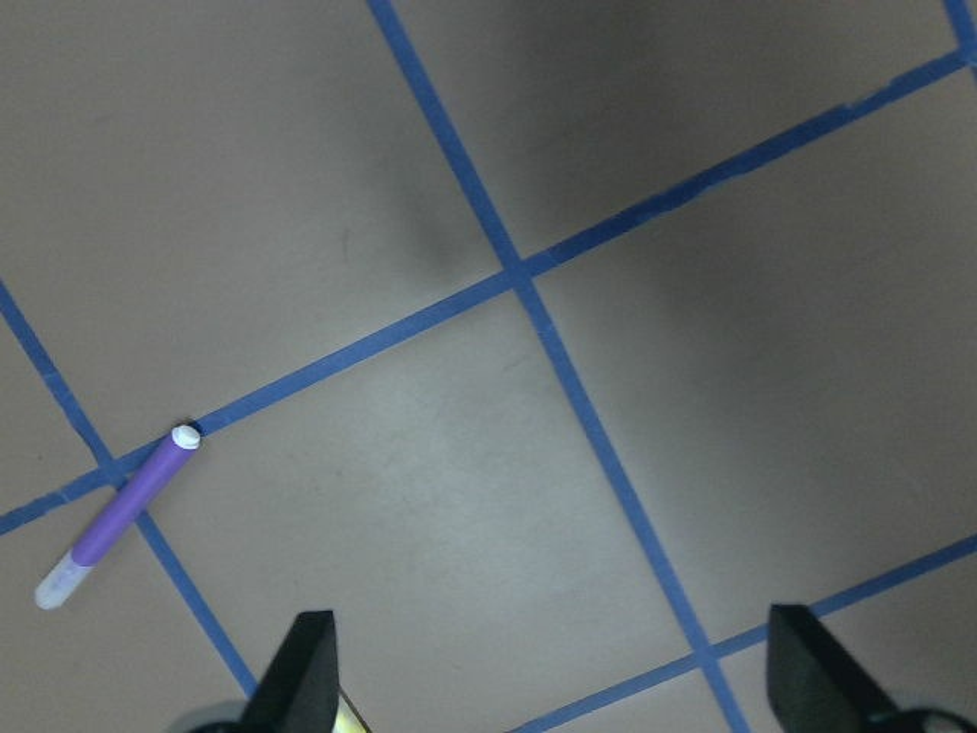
<question>Estimate the straight-line distance from the gripper tips to the white-tipped purple pen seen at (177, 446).</question>
<answer>10.5 inches</answer>
